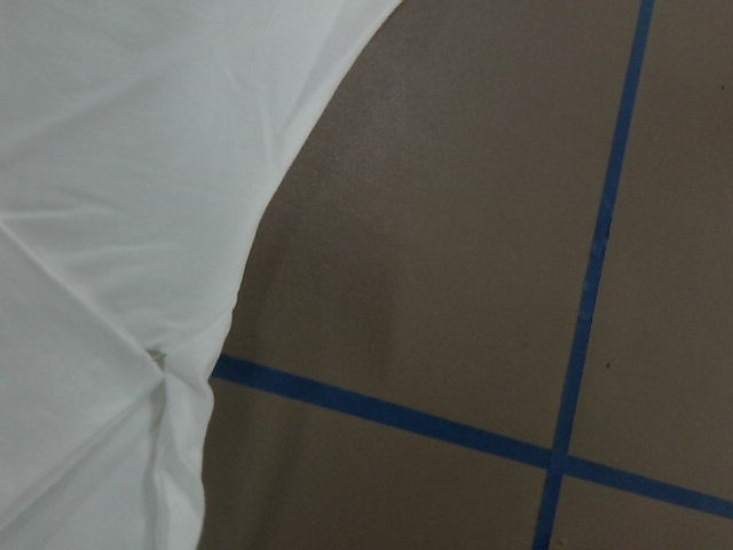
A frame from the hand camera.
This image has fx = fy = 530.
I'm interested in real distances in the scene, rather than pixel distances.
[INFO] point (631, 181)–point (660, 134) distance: 1.6in
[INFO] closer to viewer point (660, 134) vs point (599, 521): point (599, 521)
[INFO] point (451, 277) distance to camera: 10.7in
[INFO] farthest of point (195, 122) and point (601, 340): point (601, 340)
